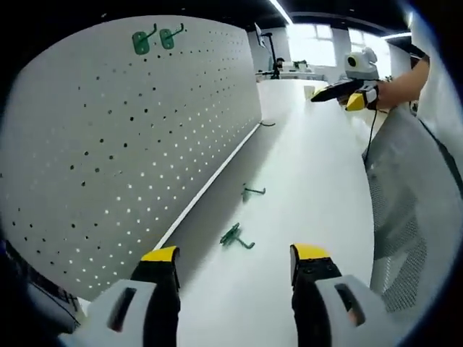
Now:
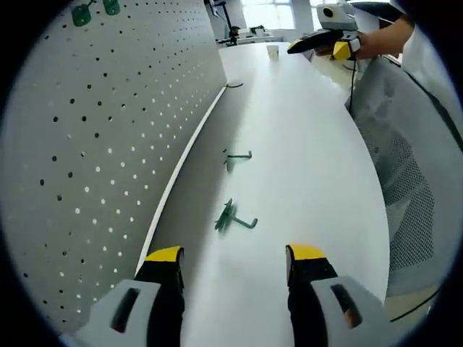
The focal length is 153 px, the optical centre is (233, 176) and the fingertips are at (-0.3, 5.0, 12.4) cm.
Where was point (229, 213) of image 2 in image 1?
[234, 233]
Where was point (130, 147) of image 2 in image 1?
[159, 174]
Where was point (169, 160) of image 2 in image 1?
[190, 190]
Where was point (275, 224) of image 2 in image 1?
[270, 249]
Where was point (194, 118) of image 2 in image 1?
[225, 152]
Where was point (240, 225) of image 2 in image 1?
[241, 245]
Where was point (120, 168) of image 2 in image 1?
[147, 189]
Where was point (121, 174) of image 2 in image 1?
[147, 194]
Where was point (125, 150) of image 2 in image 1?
[154, 175]
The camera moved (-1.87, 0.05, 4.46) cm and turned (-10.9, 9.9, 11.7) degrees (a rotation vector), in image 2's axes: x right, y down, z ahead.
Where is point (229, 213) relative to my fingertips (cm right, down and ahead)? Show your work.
Same point in image 1: (234, 233)
Lens distortion: too large to triangulate
Depth by eye: about 19.0 cm
Right of the camera: about -0.6 cm
Down from the camera: about 4.8 cm
Offset = (right, down, depth) - fingertips = (-0.6, 4.8, 19.0) - (-0.3, 5.0, 12.4) = (-0.3, -0.2, 6.6) cm
Between the fingers? no
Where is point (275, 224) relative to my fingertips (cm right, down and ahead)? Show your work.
Same point in image 1: (270, 249)
Lens distortion: too large to triangulate
Depth by eye: about 17.7 cm
Right of the camera: about 5.1 cm
Down from the camera: about 5.9 cm
Offset = (right, down, depth) - fingertips = (5.1, 5.9, 17.7) - (-0.3, 5.0, 12.4) = (5.4, 0.9, 5.3) cm
Between the fingers? no
